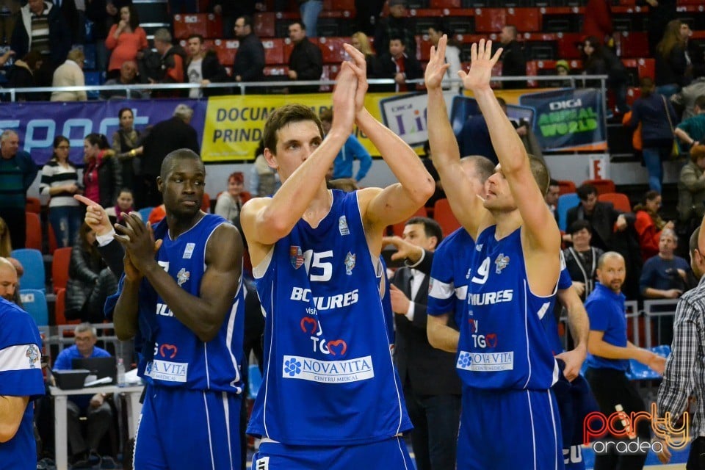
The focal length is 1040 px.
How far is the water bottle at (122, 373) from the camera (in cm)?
957.8
